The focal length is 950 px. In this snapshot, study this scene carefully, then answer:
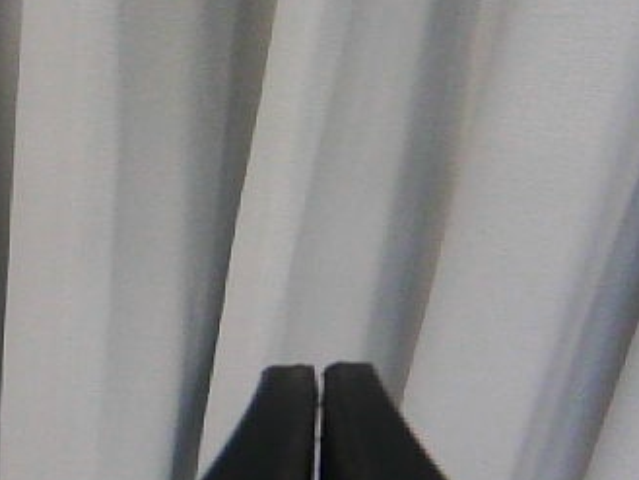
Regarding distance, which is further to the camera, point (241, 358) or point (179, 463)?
point (179, 463)

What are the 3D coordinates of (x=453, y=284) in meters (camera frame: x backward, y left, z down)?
(-0.521, -0.073, 0.024)

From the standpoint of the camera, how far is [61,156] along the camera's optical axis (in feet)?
1.60

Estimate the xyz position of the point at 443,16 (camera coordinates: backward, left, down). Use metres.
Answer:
(-0.470, -0.061, -0.110)

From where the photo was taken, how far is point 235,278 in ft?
1.73

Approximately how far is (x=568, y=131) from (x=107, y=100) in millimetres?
226

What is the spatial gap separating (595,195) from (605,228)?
1.11 inches

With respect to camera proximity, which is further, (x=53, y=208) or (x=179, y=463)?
(x=179, y=463)

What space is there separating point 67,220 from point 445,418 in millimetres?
245

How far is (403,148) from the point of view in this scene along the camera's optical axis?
504mm

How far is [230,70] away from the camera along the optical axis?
49.4 centimetres

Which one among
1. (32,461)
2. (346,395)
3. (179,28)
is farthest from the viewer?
(32,461)

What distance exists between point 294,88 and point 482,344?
0.18 m

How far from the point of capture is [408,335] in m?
0.57

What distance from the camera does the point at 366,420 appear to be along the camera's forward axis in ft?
0.32

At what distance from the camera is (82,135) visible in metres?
0.48

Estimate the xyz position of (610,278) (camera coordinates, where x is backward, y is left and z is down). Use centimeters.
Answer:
(-53.6, -16.2, 2.1)

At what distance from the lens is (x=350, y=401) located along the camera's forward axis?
101 mm

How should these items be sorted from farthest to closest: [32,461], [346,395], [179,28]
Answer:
[32,461] > [179,28] > [346,395]

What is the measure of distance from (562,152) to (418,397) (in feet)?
0.57

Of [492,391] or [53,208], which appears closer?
[53,208]

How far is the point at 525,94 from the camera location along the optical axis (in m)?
0.46

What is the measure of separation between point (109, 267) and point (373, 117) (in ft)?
0.54
